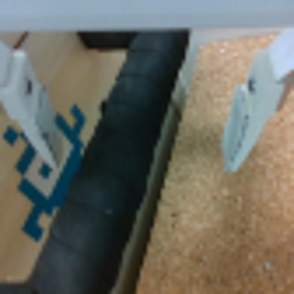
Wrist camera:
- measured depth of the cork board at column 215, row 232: 291 mm
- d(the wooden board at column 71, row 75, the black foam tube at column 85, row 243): 143 mm
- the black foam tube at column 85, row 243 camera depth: 134 mm
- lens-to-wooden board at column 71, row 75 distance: 247 mm
